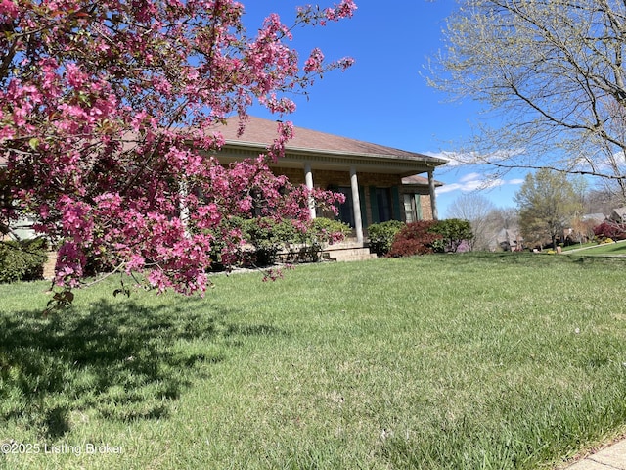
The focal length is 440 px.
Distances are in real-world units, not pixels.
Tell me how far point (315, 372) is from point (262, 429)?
34.8 inches

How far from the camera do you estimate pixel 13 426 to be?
8.30 feet

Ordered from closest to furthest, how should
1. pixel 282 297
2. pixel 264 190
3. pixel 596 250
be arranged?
pixel 264 190 → pixel 282 297 → pixel 596 250

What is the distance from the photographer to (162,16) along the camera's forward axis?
3.31 m

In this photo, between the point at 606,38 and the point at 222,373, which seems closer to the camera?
the point at 222,373

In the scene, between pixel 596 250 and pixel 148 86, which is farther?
pixel 596 250

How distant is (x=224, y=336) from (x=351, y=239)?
1219cm

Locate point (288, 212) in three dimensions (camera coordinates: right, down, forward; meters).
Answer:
(-0.22, -0.20, 3.90)

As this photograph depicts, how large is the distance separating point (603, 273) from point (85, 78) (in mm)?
8995

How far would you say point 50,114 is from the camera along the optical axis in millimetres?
2062

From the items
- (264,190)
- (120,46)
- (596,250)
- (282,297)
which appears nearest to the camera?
(120,46)

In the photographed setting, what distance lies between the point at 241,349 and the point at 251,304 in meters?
2.22

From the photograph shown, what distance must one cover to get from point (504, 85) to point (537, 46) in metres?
1.14

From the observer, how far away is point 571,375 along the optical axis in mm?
2807

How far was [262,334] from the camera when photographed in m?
4.43

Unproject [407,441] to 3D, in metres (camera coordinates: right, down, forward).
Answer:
(0.46, 1.00, 2.12)

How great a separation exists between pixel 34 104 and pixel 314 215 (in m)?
12.0

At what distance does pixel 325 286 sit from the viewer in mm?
7547

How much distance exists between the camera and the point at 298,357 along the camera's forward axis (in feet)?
11.7

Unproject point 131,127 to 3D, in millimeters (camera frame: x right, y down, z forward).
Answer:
(-956, -564, 2305)

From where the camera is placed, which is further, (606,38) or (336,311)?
(606,38)

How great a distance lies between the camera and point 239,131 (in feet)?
14.7

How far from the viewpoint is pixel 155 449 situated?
2.22 metres
